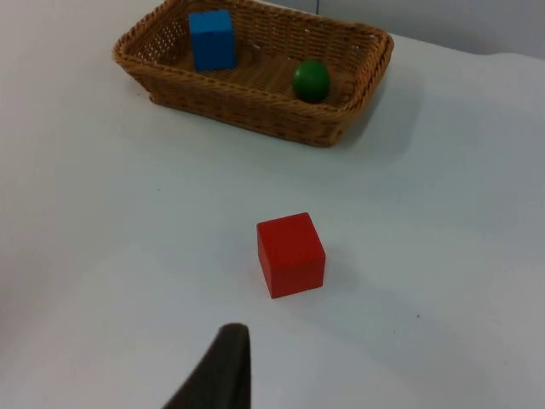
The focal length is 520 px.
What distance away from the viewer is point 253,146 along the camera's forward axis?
57.6 centimetres

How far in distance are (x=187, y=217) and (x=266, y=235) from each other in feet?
0.35

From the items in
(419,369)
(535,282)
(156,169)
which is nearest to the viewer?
(419,369)

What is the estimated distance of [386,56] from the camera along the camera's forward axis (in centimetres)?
59.1

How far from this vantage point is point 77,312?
1.448 ft

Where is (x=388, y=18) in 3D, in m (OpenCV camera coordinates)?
(0.167, -0.286, 0.745)

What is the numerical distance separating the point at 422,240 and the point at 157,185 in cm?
27.0

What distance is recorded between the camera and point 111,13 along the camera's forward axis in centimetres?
75.9

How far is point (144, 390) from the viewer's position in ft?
1.30

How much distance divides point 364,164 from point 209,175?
0.17 meters

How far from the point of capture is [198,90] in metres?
0.55

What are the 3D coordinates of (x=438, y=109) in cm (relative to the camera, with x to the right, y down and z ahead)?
(19.9, -13.1, 62.1)

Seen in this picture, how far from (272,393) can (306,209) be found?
0.622ft

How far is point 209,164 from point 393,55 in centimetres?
31.1

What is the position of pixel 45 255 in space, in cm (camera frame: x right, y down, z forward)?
(-20.7, 3.3, 47.9)

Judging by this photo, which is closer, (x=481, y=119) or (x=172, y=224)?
(x=172, y=224)

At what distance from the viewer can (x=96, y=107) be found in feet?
2.03

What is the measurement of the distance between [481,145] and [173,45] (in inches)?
15.36

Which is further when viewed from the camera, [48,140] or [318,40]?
[318,40]

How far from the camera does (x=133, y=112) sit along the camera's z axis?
612 mm

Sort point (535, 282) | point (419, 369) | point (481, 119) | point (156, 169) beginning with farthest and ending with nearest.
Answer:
point (481, 119), point (156, 169), point (535, 282), point (419, 369)

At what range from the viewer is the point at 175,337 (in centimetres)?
42.6

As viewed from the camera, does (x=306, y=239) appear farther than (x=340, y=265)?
No
